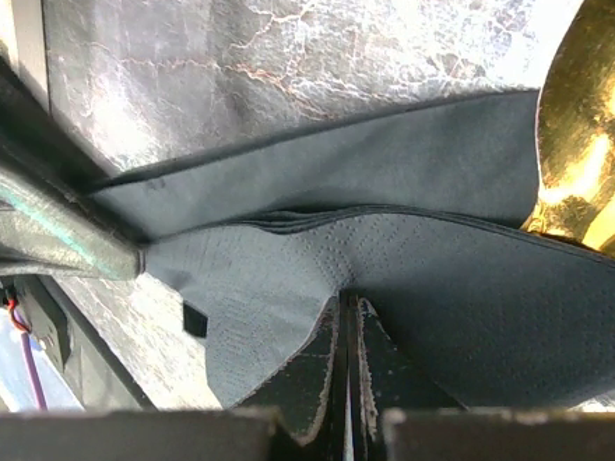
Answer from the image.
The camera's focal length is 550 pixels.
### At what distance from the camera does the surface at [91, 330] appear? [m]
0.381 meters from the camera.

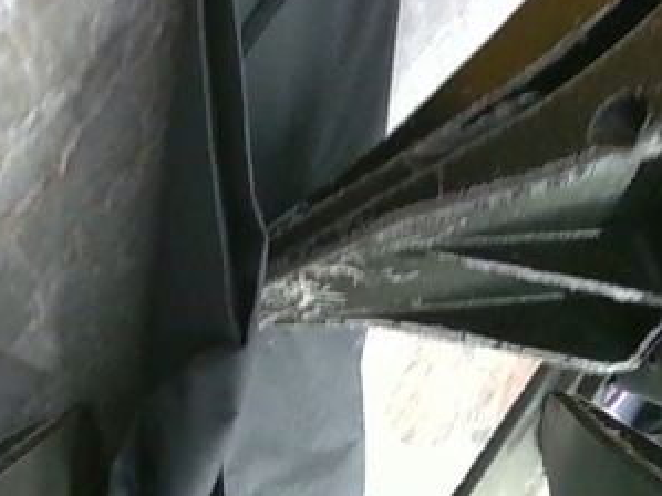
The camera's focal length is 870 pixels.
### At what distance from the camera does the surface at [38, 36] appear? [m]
0.119 meters from the camera.

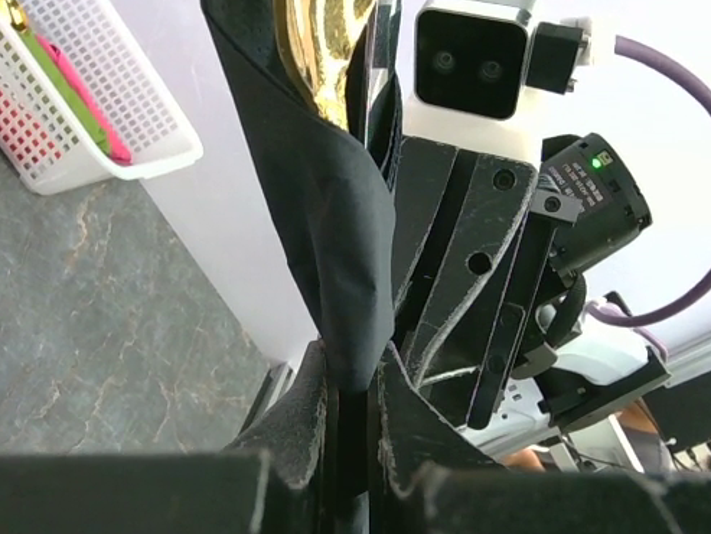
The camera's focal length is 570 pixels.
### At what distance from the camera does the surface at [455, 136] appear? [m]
0.218 meters from the camera.

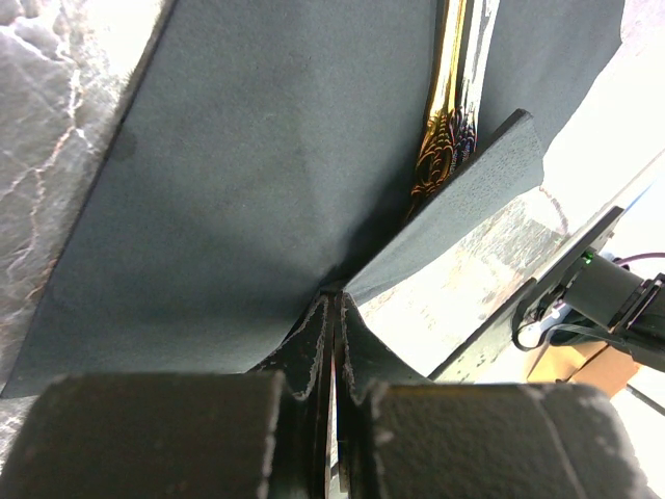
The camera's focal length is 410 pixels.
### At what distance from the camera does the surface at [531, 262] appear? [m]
0.341 meters from the camera.

